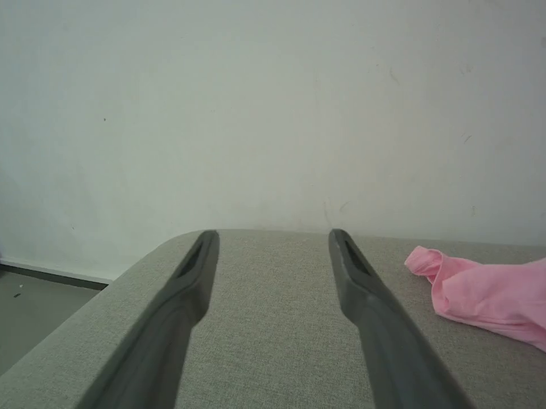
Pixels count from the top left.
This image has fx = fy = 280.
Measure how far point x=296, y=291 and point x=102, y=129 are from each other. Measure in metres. about 0.657 metres
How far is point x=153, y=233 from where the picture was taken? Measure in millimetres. about 808 millimetres
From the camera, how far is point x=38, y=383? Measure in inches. about 10.5 inches
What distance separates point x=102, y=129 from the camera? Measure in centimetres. about 70.0 centimetres
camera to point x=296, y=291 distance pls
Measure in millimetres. about 320 millimetres
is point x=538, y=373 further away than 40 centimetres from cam no
